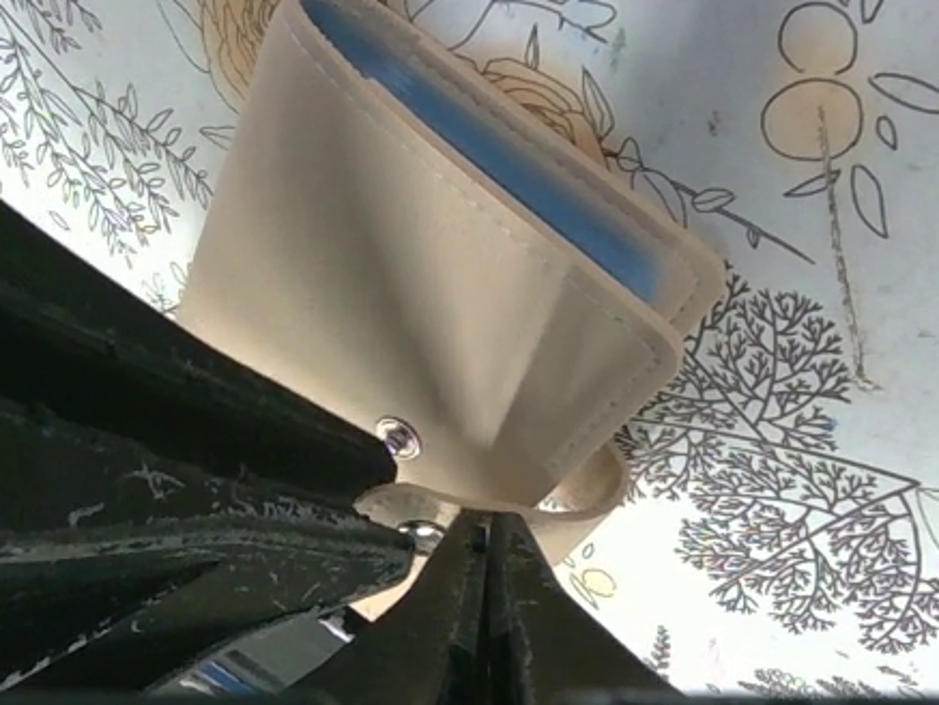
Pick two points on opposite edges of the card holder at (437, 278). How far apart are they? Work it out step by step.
Real size ≈ 7.6 cm
Edges: (231, 148), (612, 435)
Apparent size = √((612 - 231)² + (435 - 148)²) = 477 px
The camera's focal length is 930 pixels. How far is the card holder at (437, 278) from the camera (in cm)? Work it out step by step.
Distance from the camera = focal length × real size / apparent size = 930 × 7.6 / 477 = 14.8 cm
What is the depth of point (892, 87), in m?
0.114
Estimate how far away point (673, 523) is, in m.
0.172
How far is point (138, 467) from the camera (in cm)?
10.0
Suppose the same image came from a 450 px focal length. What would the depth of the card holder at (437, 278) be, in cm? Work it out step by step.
Distance from the camera = focal length × real size / apparent size = 450 × 7.6 / 477 = 7.2 cm
